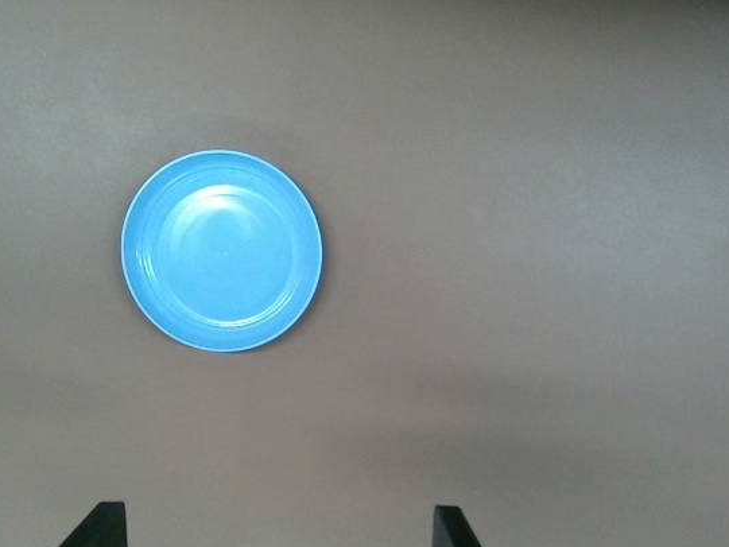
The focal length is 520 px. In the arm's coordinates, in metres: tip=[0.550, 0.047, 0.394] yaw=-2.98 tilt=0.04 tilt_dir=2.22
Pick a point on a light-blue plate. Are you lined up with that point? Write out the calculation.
Light-blue plate: pixel (221, 239)
Spot straight below the gripper: (298, 326)
Error right in the image ≈ -0.076 m
Error up in the image ≈ 0.092 m
Image right, in the arm's axes = (cos(yaw), sin(yaw)) = (cos(-2.98), sin(-2.98)) = (-0.987, -0.161)
Image up, in the arm's axes = (-sin(yaw), cos(yaw)) = (0.161, -0.987)
Move = error right × image right + error up × image up = -0.076 × (-0.987, -0.161) + 0.092 × (0.161, -0.987) = (0.090, -0.079) m
New position = tip + move = (0.550, 0.047) + (0.090, -0.079) = (0.640, -0.032) m
Length of the move = √(0.090² + (-0.079)²) = 0.120 m
Lined up (within 0.02 m)? 0.120 ≥ 0.02, so no
